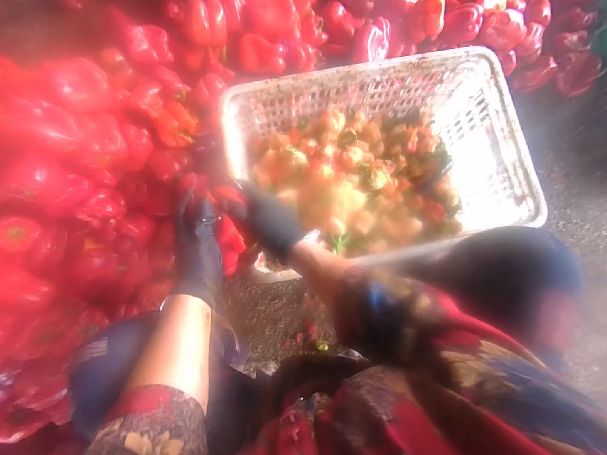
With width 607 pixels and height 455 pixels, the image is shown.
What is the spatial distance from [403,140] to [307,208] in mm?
282

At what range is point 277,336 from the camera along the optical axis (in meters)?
0.702

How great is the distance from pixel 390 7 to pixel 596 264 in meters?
0.891

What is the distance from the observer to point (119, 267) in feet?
2.102

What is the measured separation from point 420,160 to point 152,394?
26.72 inches

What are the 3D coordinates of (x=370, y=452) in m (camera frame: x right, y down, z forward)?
(0.039, 0.131, 0.162)

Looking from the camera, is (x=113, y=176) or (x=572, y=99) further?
(x=572, y=99)

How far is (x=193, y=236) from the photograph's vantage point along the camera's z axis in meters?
0.366

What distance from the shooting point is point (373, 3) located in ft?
2.371

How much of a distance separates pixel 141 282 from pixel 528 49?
117.7 centimetres

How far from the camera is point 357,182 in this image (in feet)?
1.901

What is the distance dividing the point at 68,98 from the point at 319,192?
19.08 inches

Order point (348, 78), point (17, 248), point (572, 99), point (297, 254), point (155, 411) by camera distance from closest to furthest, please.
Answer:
point (155, 411) < point (297, 254) < point (348, 78) < point (17, 248) < point (572, 99)

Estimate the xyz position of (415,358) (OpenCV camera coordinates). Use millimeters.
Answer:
(94, 110, 233)

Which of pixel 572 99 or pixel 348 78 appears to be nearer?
pixel 348 78

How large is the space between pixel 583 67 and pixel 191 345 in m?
1.143

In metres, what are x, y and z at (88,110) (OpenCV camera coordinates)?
(-0.403, -0.219, 0.520)

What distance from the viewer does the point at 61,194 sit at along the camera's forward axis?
536mm

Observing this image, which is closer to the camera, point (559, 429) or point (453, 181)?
point (559, 429)

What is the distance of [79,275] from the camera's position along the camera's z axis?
24.06 inches

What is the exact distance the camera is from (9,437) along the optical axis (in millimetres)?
543

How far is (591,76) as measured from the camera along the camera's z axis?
29.67 inches

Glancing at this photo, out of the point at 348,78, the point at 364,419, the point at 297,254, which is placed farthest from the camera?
the point at 348,78
